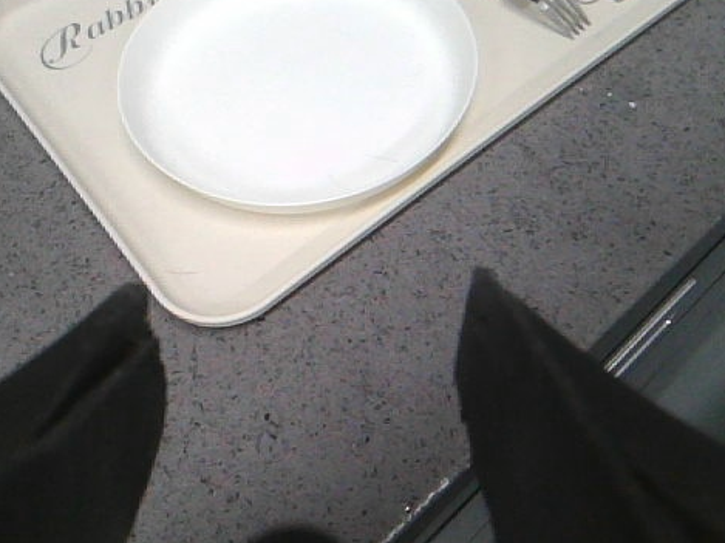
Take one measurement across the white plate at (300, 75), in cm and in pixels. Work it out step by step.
Real size: about 18.0 cm
Edge pixels: (119, 78), (475, 78)
Size in the image = 475 - 119 = 356 px
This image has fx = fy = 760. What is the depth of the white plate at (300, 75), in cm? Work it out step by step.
Depth = focal length * real size / size in the image = 760 * 18.0 / 356 = 38.4 cm
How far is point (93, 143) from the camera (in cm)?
38.8
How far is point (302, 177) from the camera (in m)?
0.36
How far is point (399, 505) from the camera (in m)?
0.28
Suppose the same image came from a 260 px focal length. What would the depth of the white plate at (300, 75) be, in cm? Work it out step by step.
Depth = focal length * real size / size in the image = 260 * 18.0 / 356 = 13.1 cm
